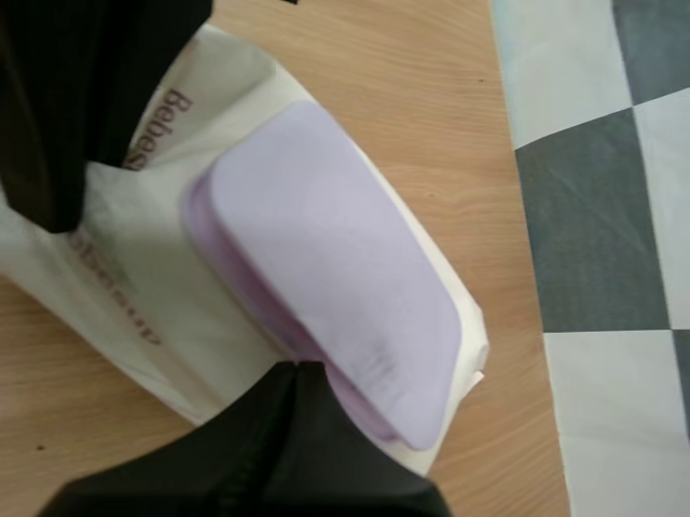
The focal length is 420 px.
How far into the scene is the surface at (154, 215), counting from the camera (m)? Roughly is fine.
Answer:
About 0.11 m from the camera.
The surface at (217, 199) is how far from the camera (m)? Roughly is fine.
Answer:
Maybe 0.10 m.
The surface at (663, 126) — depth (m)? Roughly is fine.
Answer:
0.28 m.
